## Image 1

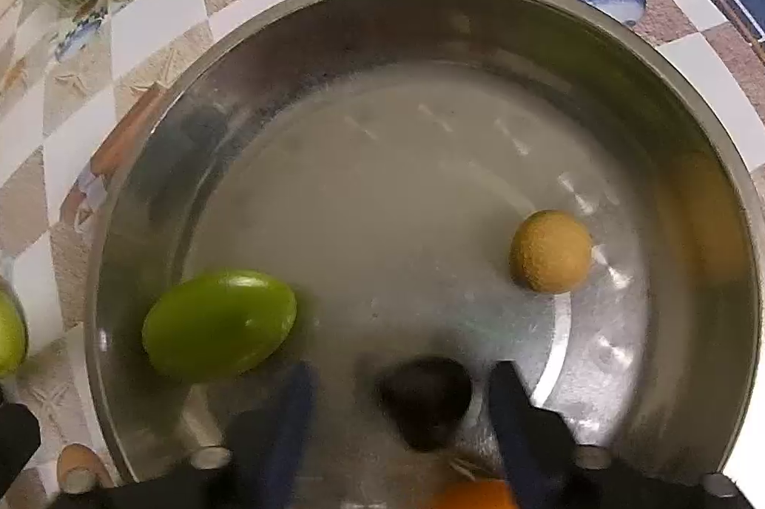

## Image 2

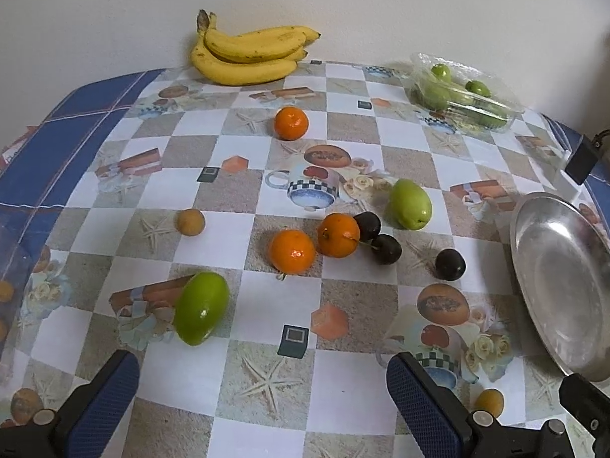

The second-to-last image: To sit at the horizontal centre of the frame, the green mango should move right.
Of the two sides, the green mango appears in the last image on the right.
